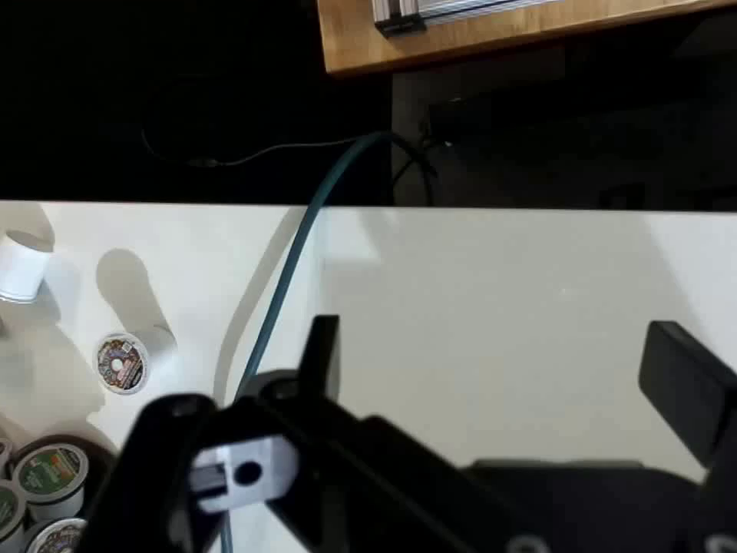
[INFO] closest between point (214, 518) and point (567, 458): point (214, 518)
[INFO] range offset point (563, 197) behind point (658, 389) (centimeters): 101.7
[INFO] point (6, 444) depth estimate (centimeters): 43.7
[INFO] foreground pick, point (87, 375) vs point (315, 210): point (315, 210)
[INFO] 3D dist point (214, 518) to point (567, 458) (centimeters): 33.6
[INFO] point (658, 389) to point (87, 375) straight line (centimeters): 46.0
